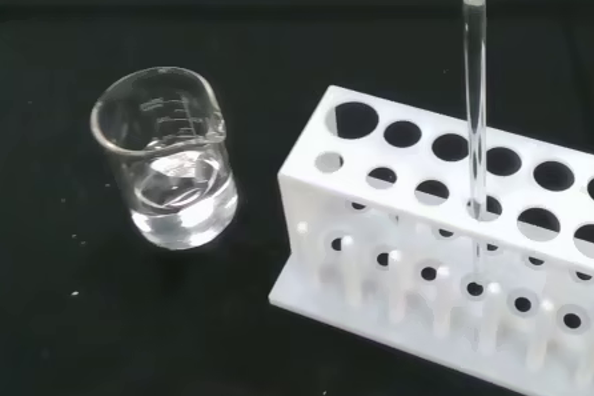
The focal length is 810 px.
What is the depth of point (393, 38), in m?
0.63
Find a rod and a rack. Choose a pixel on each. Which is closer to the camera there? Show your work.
Rod: at (476, 104), depth ~ 32.7 cm
Rack: at (509, 272), depth ~ 48.2 cm
Depths: 32.7 < 48.2
Closer: rod
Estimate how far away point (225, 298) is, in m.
0.48
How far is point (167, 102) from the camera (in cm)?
49.7
